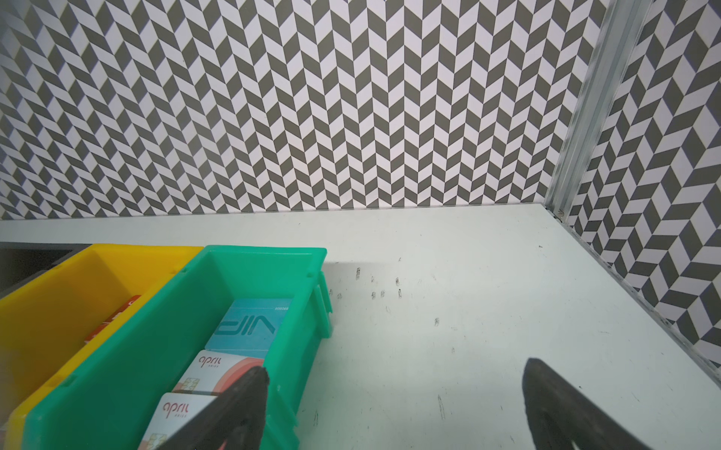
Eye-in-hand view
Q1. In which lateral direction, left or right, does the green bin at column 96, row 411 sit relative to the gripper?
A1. Left.

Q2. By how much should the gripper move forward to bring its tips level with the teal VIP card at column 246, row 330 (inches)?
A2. About 4.2 inches.

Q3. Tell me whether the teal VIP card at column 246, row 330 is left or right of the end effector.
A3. Left.

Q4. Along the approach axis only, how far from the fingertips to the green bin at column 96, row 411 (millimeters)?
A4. About 23 millimeters.

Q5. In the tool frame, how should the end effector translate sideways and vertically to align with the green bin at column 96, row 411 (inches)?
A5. 6.4 inches left, 2.5 inches down.

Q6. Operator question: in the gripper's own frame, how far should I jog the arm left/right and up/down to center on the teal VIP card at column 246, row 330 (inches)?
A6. 4.7 inches left, 3.6 inches down.

